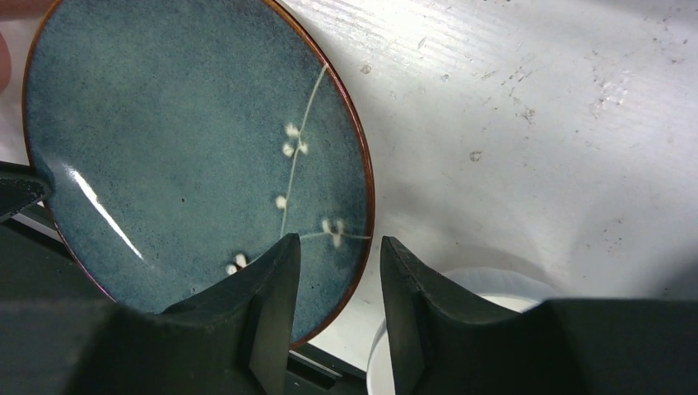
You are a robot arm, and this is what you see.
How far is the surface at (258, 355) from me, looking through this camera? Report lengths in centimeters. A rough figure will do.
About 8 centimeters.

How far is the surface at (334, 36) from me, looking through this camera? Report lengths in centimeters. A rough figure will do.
About 20 centimeters.

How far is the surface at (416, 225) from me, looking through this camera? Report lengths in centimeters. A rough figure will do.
About 22 centimeters.

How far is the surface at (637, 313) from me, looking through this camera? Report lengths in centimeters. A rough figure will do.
About 3 centimeters.

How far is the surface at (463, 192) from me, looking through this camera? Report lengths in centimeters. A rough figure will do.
About 21 centimeters.

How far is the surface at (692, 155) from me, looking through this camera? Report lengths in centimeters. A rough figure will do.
About 18 centimeters.

